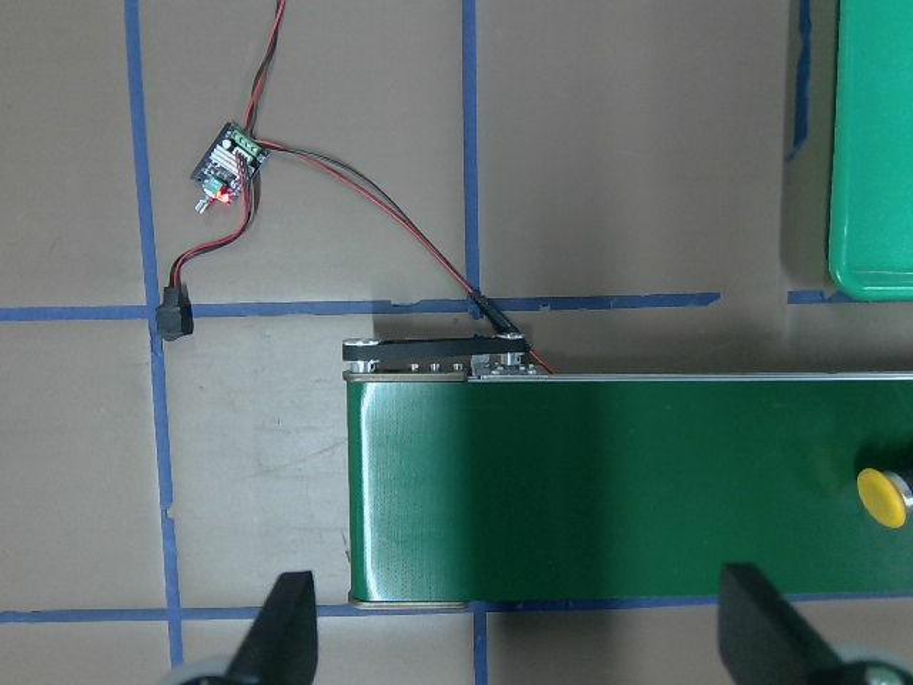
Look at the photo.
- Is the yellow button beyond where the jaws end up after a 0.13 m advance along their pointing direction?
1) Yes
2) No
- 1
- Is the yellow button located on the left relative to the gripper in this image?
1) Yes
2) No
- 2
